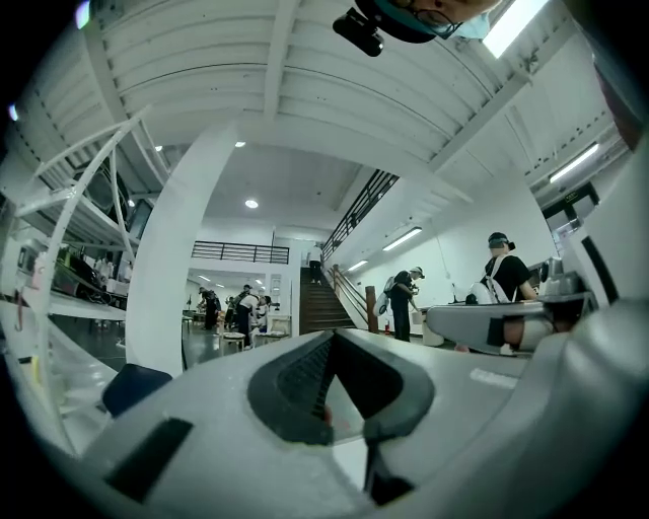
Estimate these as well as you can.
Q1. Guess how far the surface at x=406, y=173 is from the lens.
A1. It's roughly 163.4 cm from the lens.

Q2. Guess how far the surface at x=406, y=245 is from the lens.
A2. It's roughly 359.4 cm from the lens.

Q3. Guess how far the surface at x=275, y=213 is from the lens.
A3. It's roughly 640.0 cm from the lens.

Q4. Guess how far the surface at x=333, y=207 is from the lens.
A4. It's roughly 682.5 cm from the lens.

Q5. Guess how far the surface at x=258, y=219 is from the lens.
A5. It's roughly 655.6 cm from the lens.

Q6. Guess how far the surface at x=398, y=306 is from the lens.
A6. It's roughly 234.1 cm from the lens.

